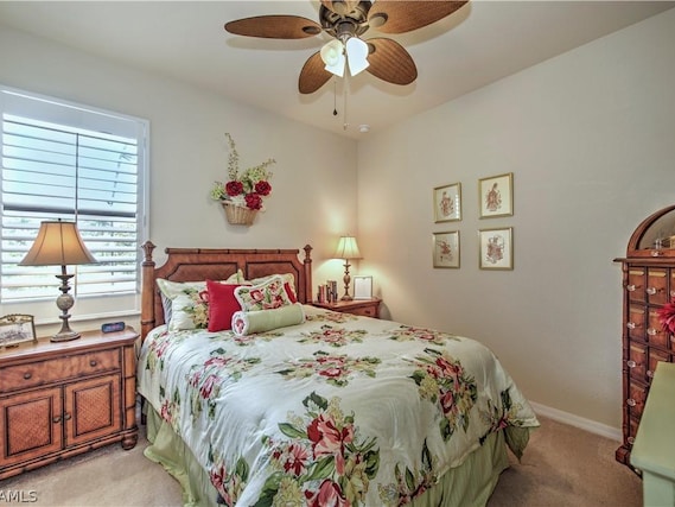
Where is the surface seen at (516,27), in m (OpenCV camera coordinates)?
(1.17, -1.47, 2.21)

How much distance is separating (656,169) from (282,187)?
116 inches

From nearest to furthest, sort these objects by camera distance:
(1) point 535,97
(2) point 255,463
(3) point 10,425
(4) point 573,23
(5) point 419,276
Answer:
(2) point 255,463 < (3) point 10,425 < (4) point 573,23 < (1) point 535,97 < (5) point 419,276

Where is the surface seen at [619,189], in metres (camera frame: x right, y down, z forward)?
(1.90, -0.43, 2.29)

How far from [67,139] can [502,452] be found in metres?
3.44

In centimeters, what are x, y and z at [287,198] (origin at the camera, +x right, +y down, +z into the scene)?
(-53, -58, 356)

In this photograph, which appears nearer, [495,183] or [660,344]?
[660,344]

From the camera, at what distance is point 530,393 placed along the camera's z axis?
9.03 ft

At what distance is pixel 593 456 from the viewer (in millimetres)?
2095

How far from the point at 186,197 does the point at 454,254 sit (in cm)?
249

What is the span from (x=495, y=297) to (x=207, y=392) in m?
2.44

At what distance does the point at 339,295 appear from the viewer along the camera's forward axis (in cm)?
399

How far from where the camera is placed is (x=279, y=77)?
2779mm

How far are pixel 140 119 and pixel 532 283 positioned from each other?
3382 millimetres

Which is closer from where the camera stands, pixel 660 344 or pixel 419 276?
pixel 660 344

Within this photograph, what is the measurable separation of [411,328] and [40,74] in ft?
9.98

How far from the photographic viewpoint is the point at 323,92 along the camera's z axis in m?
3.02

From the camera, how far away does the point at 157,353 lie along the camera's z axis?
83.1 inches

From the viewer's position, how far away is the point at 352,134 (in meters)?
4.04

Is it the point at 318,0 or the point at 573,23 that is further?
the point at 573,23

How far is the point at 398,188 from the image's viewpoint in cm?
374

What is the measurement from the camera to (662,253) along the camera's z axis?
5.89 feet

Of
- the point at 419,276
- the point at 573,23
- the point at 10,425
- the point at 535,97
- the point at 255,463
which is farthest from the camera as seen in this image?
the point at 419,276
